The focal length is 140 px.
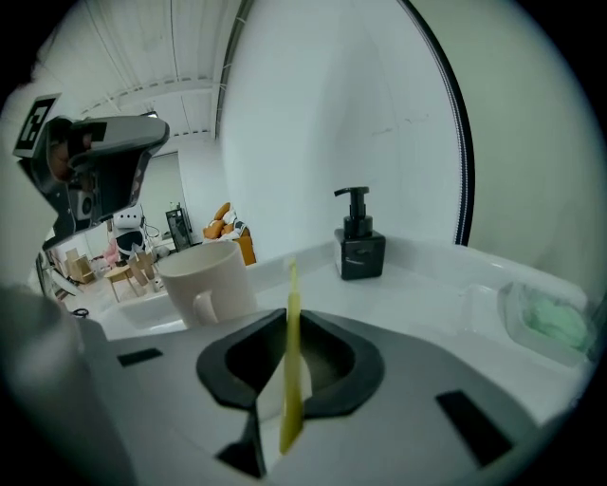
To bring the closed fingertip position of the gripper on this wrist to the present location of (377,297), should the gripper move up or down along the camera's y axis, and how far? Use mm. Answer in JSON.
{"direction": "down", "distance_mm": 27}

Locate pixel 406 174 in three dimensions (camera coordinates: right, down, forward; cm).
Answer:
(19.1, -11.7, 20.2)

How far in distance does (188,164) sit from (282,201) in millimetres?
3445

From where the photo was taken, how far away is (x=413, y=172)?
191mm

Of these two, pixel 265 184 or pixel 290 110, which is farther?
pixel 265 184

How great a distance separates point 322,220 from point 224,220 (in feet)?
7.263

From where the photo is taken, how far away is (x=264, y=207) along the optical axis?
927mm

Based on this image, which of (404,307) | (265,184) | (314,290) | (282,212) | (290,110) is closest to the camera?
(404,307)

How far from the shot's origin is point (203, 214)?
9.884 feet

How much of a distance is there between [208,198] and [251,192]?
2627mm

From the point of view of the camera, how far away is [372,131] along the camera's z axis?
0.734ft

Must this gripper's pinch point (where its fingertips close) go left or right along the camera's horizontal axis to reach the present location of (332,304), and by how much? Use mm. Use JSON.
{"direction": "right", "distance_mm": 54}

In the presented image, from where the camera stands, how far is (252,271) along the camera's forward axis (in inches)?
9.00

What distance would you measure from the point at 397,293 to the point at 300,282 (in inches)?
6.15

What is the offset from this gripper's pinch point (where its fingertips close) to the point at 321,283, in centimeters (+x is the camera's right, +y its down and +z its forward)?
(4.5, 1.8, 12.4)

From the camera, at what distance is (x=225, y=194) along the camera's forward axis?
3.153 metres

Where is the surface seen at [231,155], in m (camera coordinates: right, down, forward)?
(-0.847, -1.096, 1.579)

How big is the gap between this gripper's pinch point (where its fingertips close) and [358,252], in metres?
0.138

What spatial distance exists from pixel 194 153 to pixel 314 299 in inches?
156.36

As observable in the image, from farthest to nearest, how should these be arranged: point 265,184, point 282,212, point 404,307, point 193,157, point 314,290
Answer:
1. point 193,157
2. point 265,184
3. point 282,212
4. point 314,290
5. point 404,307

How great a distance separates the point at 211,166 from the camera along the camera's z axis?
2834 millimetres

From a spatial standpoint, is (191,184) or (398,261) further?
(191,184)

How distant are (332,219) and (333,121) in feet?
0.869

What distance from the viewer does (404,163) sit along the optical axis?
19.8 centimetres

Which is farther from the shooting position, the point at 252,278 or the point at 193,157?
the point at 193,157

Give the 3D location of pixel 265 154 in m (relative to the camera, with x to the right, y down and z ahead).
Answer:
(-0.180, -0.473, 0.703)

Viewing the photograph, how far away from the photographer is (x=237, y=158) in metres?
1.330
